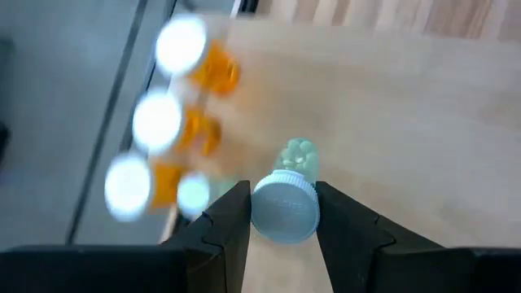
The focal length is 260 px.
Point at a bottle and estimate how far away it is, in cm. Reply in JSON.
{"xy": [192, 56], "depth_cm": 18.4}
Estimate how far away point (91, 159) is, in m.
1.705
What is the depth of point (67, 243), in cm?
170.1
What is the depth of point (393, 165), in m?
0.191
